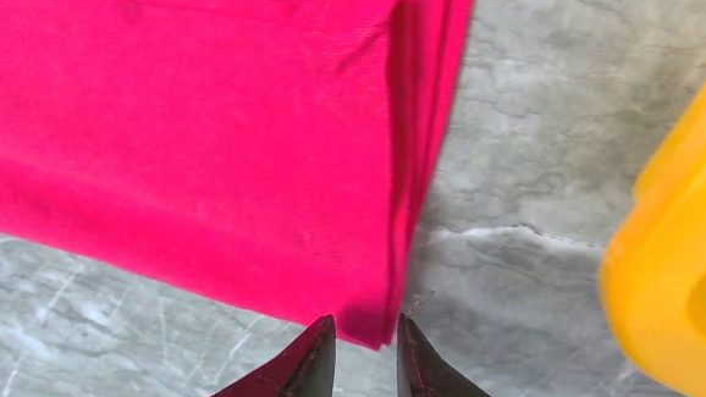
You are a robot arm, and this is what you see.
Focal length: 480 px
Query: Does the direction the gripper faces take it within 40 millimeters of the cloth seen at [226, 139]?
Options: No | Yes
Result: No
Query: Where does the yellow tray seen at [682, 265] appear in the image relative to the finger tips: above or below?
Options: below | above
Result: above
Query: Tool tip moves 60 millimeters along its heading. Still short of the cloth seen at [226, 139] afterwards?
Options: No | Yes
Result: No
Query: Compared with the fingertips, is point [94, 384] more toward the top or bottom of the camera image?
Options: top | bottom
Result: bottom
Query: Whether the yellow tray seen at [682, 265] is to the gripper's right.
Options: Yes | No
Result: Yes
